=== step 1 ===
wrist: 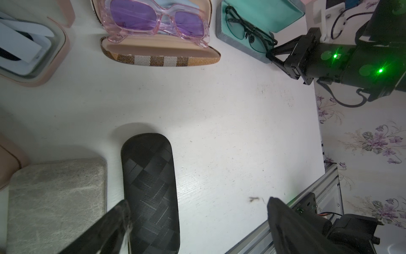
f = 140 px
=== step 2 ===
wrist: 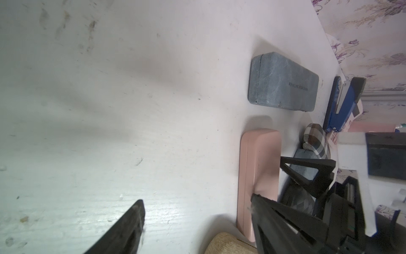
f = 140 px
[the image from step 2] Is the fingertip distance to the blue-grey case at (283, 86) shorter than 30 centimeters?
yes

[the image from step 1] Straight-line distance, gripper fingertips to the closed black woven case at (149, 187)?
Distance is 9.6 centimeters.

